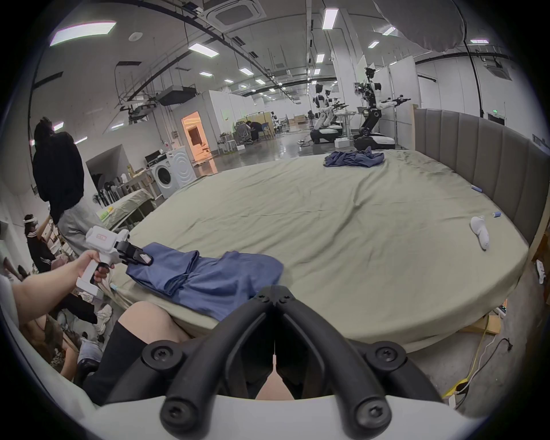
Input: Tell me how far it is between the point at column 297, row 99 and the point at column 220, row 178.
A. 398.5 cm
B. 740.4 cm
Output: B. 740.4 cm
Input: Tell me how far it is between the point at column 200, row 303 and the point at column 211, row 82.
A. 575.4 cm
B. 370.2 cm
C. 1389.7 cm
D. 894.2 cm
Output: D. 894.2 cm
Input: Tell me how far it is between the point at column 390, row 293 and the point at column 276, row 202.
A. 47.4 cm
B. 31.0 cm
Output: A. 47.4 cm
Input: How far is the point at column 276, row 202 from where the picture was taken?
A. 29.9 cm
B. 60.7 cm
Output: B. 60.7 cm
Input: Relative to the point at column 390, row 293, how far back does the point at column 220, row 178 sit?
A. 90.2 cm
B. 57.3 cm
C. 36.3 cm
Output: A. 90.2 cm
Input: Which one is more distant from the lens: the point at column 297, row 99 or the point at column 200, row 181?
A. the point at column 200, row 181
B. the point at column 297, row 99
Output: B. the point at column 297, row 99
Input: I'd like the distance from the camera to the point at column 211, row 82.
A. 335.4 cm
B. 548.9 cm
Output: B. 548.9 cm
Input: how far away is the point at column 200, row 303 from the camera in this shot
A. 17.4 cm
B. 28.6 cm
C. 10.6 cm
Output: B. 28.6 cm
